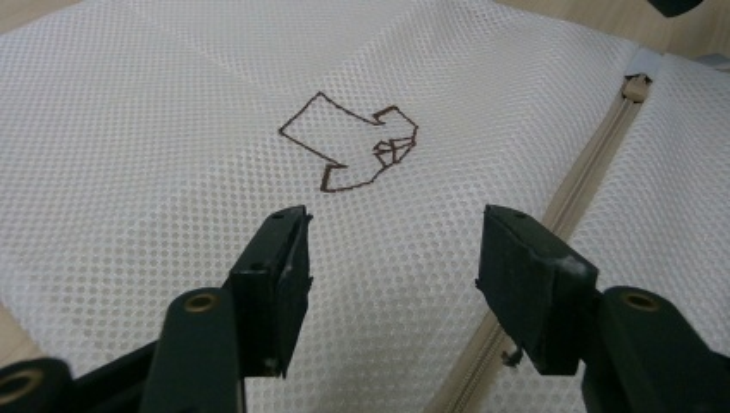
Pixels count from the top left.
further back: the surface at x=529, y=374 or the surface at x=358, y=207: the surface at x=358, y=207
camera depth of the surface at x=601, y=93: 19.3 cm
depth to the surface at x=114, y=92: 19.9 cm
